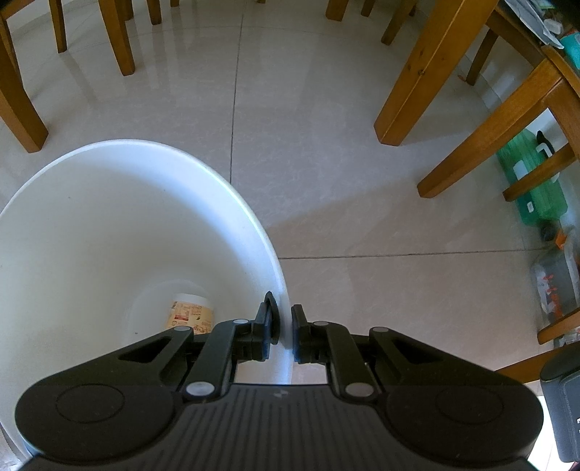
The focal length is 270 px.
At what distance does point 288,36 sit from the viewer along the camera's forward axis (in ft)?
1.873

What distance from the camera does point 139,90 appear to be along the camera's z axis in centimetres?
43.9

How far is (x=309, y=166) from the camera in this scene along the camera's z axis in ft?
1.581

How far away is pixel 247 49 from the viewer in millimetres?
526

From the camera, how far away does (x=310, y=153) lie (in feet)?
1.607

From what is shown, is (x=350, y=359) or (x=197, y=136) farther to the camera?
(x=197, y=136)

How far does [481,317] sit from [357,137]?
476 mm

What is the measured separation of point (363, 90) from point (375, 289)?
1.552 feet

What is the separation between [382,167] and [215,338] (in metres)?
0.525

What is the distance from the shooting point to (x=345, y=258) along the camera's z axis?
1.477 ft

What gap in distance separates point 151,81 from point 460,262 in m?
0.783

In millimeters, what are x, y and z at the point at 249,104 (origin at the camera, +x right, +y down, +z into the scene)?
(-87, -296, 482)

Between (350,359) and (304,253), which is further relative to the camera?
(304,253)

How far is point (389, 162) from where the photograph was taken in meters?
0.527

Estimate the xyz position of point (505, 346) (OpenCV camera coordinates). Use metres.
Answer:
(0.509, 0.227, 0.472)

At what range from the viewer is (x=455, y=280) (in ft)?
1.589

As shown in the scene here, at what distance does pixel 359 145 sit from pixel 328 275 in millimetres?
283

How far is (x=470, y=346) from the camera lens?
1.487ft

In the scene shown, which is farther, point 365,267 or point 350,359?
point 365,267

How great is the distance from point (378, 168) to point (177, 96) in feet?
1.448

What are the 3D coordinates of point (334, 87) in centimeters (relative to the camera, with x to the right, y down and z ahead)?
(9.4, -38.4, 54.1)
